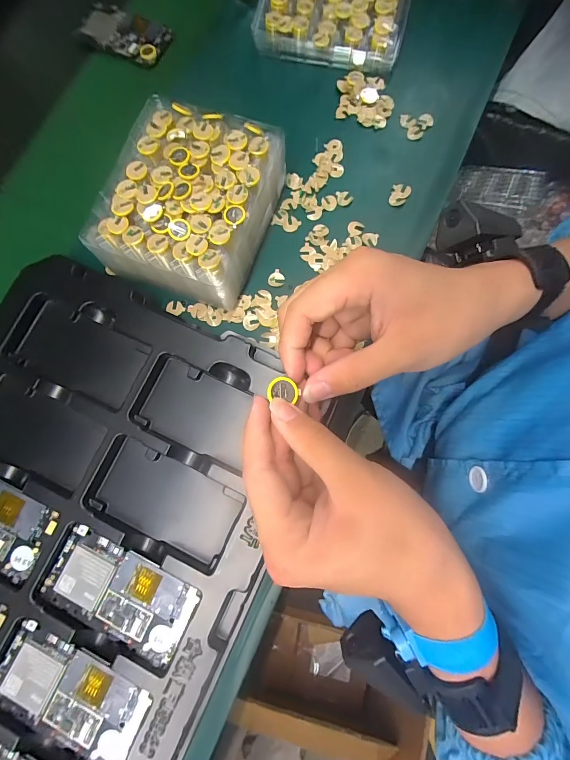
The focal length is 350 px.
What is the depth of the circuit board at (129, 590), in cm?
29.7
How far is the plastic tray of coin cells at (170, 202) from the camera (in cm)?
35.8
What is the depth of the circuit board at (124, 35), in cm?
45.2
